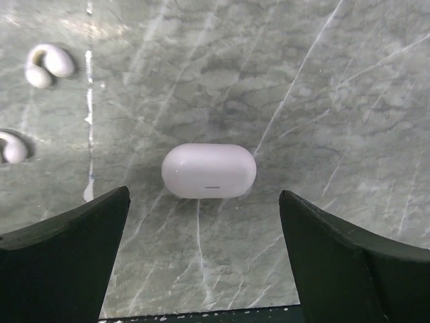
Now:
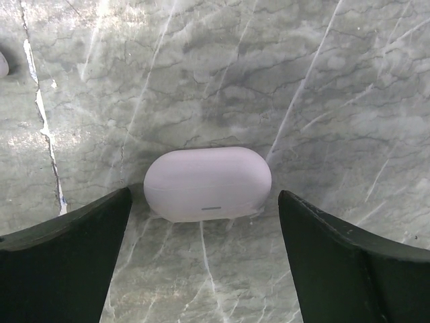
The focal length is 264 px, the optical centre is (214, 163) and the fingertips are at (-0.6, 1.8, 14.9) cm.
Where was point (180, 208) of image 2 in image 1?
[189, 185]
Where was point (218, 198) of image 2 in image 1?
[218, 182]
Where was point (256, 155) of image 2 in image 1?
[247, 152]
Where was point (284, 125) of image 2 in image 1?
[267, 132]
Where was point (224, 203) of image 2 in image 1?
[221, 184]
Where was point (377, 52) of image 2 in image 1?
[332, 88]
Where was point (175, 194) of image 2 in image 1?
[187, 175]
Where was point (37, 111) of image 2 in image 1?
[85, 103]
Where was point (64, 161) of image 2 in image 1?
[99, 144]
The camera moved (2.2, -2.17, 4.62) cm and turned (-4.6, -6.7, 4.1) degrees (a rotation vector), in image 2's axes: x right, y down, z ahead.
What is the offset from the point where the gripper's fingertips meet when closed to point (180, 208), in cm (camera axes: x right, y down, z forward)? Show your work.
Match in image 1: (189, 185)
Lens distortion: small
Without the rotation = (189, 185) rotated by (4.6, 6.7, -4.1) degrees = (221, 164)
Parallax in y = 164 − 208 = -44 px
Pixels from centre = 164 − 163 = 1 px
Depth = (focal length × move down − pixels from centre × move ahead) ÷ parallax = (264 × (-2.17) − 1 × 4.62) ÷ (-44) = (-572.88 − 4.62) ÷ (-44) = -577.5 ÷ (-44) = 13.1 cm
Right of the camera = (x − centre x) × depth ÷ focal length = (180 − 214) × 13.1 ÷ 264 = -1.7 cm
Down from the camera = (y − centre y) × depth ÷ focal length = (208 − 163) × 13.1 ÷ 264 = 2.2 cm
Offset = (right, down, depth) − fingertips = (-1.7, 2.2, 13.1) − (-0.6, 1.8, 14.9) = (-1.1, 0.4, -1.8) cm
Would closing now pinch that exact spot? maybe
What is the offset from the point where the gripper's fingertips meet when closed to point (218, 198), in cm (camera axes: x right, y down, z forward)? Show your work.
Match in image 1: (218, 182)
Lens distortion: small
Without the rotation = (218, 182) rotated by (4.6, 6.7, -4.1) degrees = (250, 159)
Parallax in y = 159 − 198 = -39 px
Pixels from centre = 159 − 163 = -4 px
Depth = (focal length × move down − pixels from centre × move ahead) ÷ parallax = (264 × (-2.17) − (-4) × 4.62) ÷ (-39) = (-572.88 − (-18.48)) ÷ (-39) = -554.4 ÷ (-39) = 14.2 cm
Right of the camera = (x − centre x) × depth ÷ focal length = (218 − 214) × 14.2 ÷ 264 = 0.2 cm
Down from the camera = (y − centre y) × depth ÷ focal length = (198 − 163) × 14.2 ÷ 264 = 1.9 cm
Offset = (right, down, depth) − fingertips = (0.2, 1.9, 14.2) − (-0.6, 1.8, 14.9) = (0.8, 0.1, -0.7) cm
Would closing now pinch that exact spot? yes
